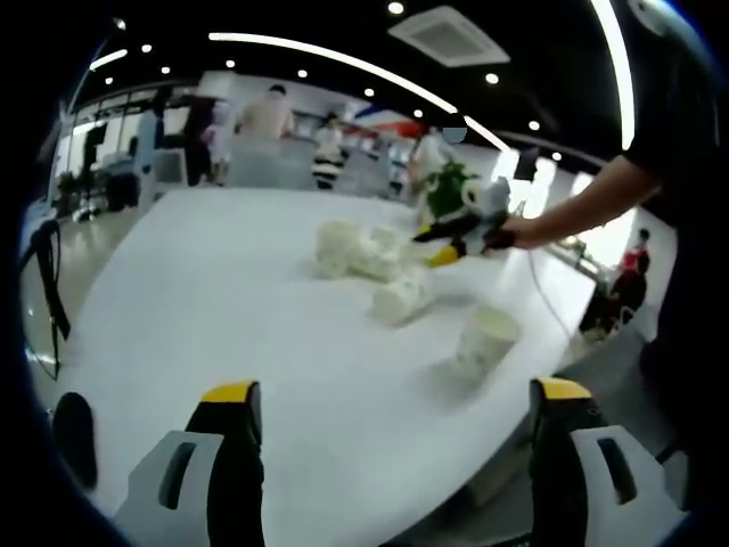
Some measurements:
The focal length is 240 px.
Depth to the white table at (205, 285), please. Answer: Around 28.8 cm
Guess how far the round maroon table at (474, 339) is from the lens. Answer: This photo doesn't show any round maroon table.
